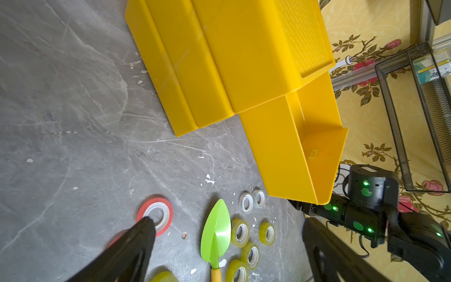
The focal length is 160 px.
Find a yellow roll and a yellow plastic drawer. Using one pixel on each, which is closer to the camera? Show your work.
Yellow roll: pixel (266, 234), depth ~ 40.8 cm
Yellow plastic drawer: pixel (296, 133), depth ~ 14.1 cm
Comparison: 14.1 < 40.8
Closer: yellow plastic drawer
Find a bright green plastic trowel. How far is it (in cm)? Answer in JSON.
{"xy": [215, 241], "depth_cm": 30.1}
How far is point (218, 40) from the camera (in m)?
0.154
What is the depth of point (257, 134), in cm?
17.0
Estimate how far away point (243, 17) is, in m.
0.130
